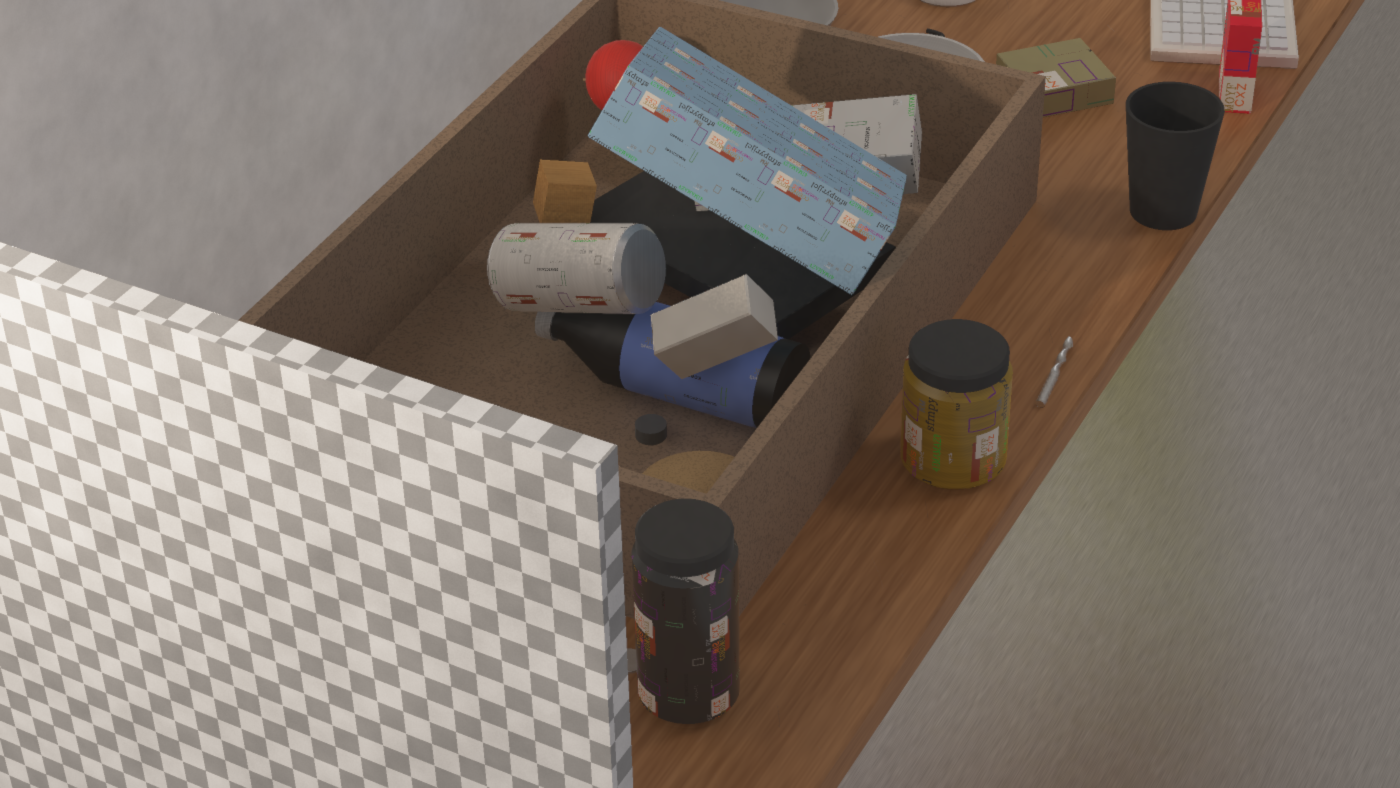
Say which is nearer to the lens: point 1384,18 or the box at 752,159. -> The box at 752,159 is in front.
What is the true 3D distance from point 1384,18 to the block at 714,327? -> 2.34 m or so.
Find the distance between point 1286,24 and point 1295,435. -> roughly 0.85 m
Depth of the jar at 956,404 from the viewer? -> Somewhere near 1.81 m.
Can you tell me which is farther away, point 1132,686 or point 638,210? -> Probably point 1132,686.
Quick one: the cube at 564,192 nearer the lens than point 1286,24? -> yes
